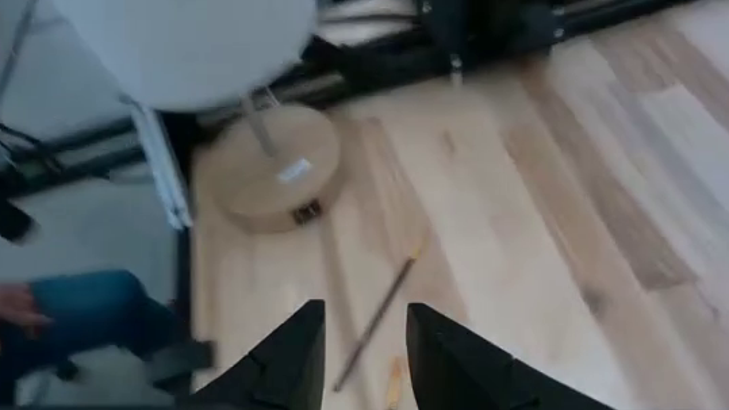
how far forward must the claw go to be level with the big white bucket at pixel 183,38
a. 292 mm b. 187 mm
b

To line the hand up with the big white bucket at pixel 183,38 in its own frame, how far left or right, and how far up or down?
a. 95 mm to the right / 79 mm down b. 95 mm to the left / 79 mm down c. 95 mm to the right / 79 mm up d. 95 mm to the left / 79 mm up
d

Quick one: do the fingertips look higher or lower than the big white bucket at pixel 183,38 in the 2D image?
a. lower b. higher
a

